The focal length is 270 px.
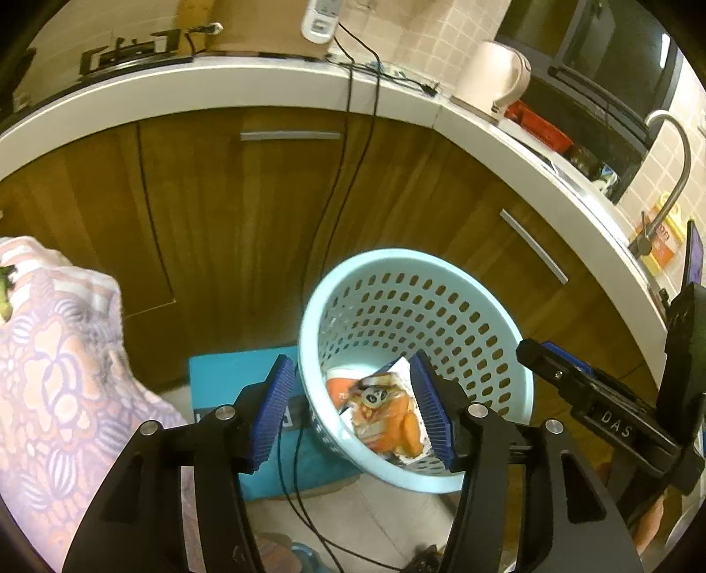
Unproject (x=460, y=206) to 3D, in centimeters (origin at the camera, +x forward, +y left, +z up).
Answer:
(42.3, -18.5, 14.7)

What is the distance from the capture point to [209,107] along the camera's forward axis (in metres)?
0.214

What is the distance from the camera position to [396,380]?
343mm

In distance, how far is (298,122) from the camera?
0.988 feet

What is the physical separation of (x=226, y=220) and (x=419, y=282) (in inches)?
11.72

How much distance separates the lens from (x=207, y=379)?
0.397 m

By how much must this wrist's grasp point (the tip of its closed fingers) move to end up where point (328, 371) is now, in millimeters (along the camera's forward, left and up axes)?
(312, 41, -98)

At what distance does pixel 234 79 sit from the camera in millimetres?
203

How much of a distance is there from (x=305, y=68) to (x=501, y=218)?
347 millimetres

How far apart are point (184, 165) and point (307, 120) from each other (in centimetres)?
17.1

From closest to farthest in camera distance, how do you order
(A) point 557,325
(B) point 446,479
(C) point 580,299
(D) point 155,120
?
1. (B) point 446,479
2. (D) point 155,120
3. (C) point 580,299
4. (A) point 557,325

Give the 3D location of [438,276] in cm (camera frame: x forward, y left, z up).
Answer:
(34.4, -11.3, 2.1)

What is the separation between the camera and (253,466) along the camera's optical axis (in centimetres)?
6.2

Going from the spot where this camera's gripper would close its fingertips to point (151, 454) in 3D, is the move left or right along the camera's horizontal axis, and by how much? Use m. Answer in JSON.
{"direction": "left", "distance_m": 0.057}

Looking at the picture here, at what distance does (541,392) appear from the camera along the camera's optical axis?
1.147 ft

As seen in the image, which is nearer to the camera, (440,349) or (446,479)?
(446,479)

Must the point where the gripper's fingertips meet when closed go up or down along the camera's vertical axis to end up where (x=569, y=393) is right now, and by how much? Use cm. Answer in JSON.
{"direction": "down", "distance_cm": 2.5}

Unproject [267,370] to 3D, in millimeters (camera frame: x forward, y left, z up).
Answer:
(440, 149, -136)

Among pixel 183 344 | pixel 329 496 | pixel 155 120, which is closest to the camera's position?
pixel 155 120

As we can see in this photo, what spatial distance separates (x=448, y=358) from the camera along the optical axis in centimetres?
39.3

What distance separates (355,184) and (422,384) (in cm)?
42.2

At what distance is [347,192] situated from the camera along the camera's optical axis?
18.17 inches

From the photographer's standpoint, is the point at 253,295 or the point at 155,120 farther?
the point at 253,295

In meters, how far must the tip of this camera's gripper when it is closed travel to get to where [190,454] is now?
0.087

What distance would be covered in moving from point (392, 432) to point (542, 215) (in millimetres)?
355

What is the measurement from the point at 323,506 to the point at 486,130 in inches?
37.61
